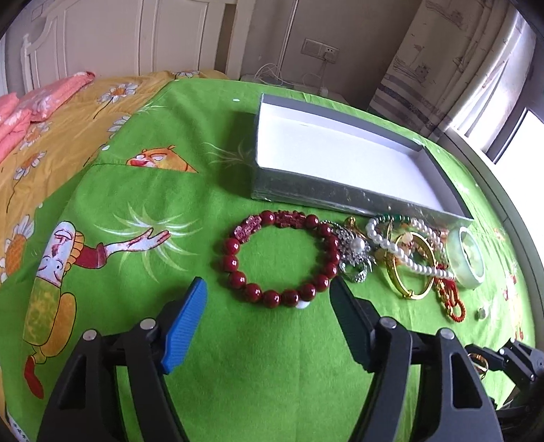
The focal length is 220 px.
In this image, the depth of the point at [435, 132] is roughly 54.6 cm.
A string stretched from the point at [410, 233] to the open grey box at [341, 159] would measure 11.9 cm.
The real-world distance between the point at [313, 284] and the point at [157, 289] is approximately 10.0 cm.
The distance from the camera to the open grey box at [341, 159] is 24.1 cm.
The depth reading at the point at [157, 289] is 11.6 cm.
